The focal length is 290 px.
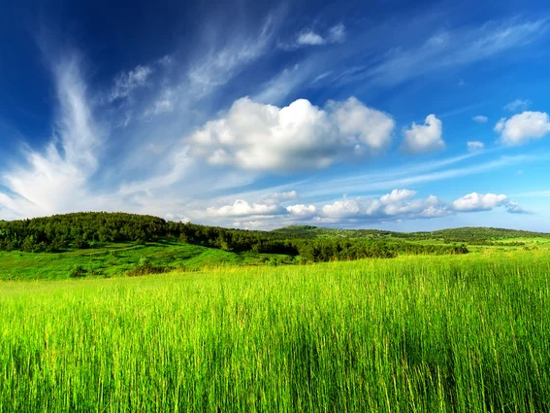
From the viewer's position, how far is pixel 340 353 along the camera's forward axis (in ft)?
12.7

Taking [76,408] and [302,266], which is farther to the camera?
[302,266]

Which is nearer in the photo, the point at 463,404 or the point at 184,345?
the point at 463,404

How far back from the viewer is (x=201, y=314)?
5493 mm

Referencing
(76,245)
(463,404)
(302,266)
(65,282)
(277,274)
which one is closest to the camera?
(463,404)

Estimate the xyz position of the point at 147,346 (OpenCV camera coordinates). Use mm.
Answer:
(-1874, 2064, 4313)

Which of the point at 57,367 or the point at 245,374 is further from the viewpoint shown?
the point at 57,367

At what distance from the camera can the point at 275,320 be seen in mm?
5435

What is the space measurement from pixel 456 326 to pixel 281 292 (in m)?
4.30

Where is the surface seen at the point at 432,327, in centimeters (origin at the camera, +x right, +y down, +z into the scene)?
(237, 184, 446)

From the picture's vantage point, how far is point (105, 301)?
831 cm

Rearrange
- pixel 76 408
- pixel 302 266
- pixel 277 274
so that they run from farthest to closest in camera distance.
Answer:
pixel 302 266, pixel 277 274, pixel 76 408

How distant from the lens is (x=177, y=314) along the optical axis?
19.9ft

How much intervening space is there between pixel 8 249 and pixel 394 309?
45337mm

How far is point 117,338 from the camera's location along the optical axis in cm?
467

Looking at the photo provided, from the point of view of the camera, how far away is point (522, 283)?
26.9 feet

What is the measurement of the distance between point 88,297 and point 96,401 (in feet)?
26.6

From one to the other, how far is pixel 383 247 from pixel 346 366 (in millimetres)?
50650

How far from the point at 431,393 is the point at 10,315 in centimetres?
990

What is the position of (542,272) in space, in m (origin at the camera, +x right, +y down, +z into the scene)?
(9.44, 2.34, 10.45)

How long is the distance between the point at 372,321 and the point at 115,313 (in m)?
5.46

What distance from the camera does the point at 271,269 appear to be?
57.6ft

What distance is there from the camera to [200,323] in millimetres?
4908
